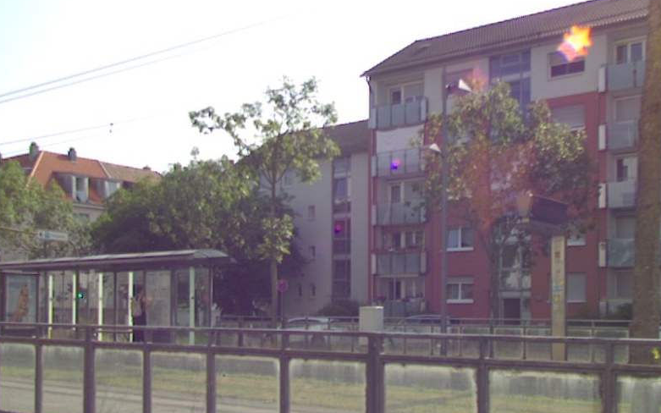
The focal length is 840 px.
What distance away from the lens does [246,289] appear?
53.5 metres

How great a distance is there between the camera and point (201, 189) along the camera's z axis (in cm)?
3721

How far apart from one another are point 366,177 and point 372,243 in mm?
3598

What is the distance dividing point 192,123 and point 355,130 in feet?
129

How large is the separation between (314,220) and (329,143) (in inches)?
1391

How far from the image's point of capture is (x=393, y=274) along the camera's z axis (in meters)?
45.9

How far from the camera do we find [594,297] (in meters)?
39.8

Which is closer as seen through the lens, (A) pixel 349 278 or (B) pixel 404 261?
(B) pixel 404 261

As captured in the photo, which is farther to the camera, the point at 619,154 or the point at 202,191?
the point at 619,154

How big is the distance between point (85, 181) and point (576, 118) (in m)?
41.4

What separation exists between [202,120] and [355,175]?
34.3 meters

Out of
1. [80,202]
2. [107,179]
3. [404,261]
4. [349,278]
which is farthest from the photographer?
[107,179]

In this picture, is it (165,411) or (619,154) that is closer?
(165,411)

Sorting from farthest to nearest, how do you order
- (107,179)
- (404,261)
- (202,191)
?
1. (107,179)
2. (404,261)
3. (202,191)

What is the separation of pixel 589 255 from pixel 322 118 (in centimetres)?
2303

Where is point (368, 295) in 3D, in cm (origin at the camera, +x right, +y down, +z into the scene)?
(205, 482, 4691)

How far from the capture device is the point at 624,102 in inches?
1624

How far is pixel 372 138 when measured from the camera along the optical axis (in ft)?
157

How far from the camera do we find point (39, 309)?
1091 inches

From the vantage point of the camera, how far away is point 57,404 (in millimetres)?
9406

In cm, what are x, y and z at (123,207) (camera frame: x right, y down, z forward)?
(-1328, 8, 5348)

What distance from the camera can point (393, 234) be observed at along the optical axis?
158 feet

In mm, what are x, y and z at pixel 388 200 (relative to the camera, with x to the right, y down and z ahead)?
(3243, -281, 48222)
